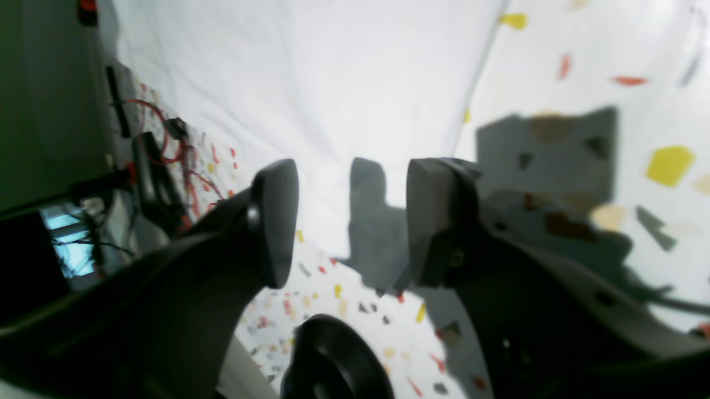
Distance of point 283,369 from the lens?
(a) 16.0 centimeters
(b) 7.6 centimeters
(c) 33.8 centimeters
-> (c)
I need the actual distance from point 176,186 to point 422,27, not the on-screen one.
(a) 67.5 centimeters
(b) 41.6 centimeters
-> (b)
how far is point 283,369 from point 75,63 in real life
(a) 62.9 centimeters
(b) 13.2 centimeters
(c) 6.0 centimeters
(d) 28.8 centimeters
-> (a)
Point 422,27 closer than point 176,186?
(a) No
(b) Yes
-> (b)
Report the point-to-point distance between point 231,36 and point 312,147.
(a) 11.6 centimeters
(b) 20.4 centimeters
-> (a)
checking depth order, point 231,36 or point 75,63 nearer the camera?
(a) point 75,63
(b) point 231,36
-> (b)
Estimate depth: point 227,117.
(a) 13.4 centimeters
(b) 26.6 centimeters
-> (b)
What depth would a depth sensor at the camera report for point 312,147?
(a) 73.1 centimeters
(b) 20.0 centimeters
(c) 38.3 centimeters
-> (b)
